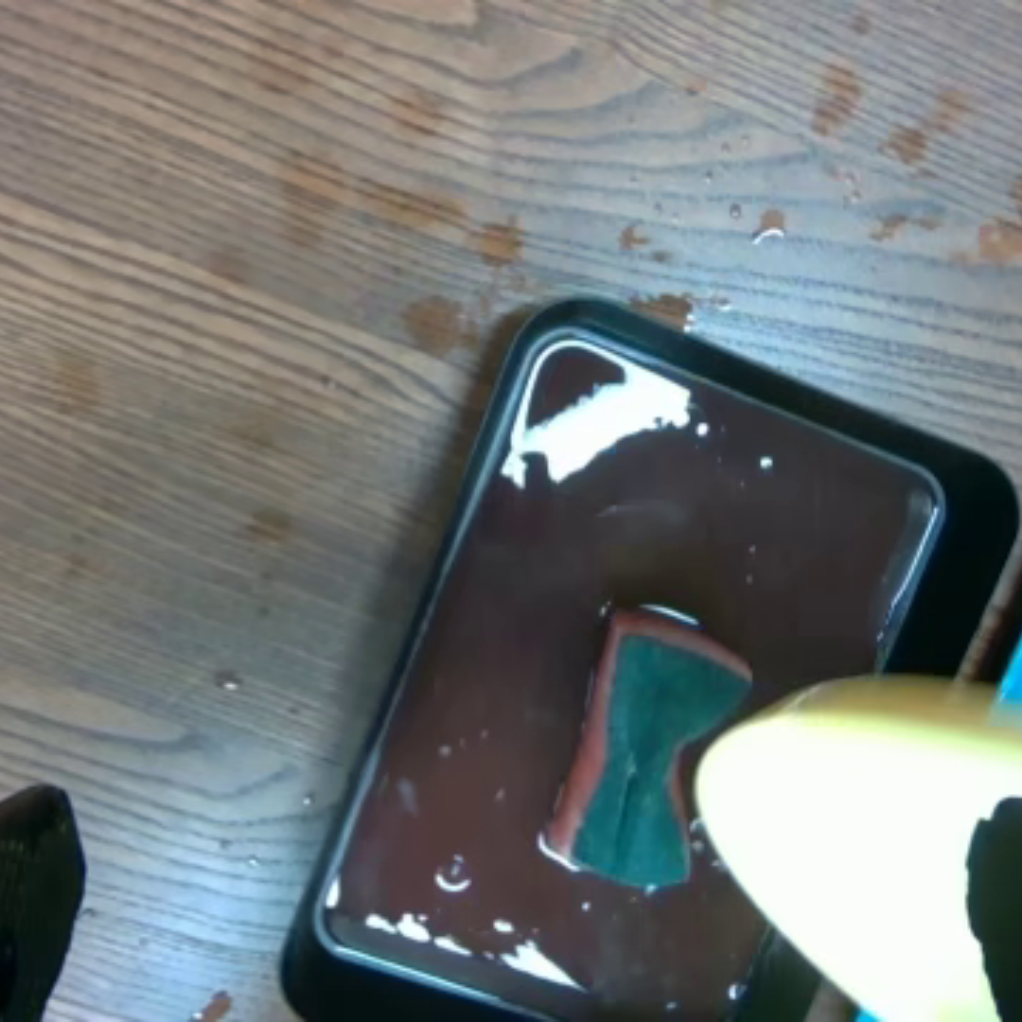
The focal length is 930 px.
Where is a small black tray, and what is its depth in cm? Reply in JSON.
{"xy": [313, 960], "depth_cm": 34.6}
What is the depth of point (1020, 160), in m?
0.342
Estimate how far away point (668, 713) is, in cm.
32.8
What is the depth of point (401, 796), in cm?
34.9
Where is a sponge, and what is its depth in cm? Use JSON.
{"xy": [674, 682], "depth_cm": 32.6}
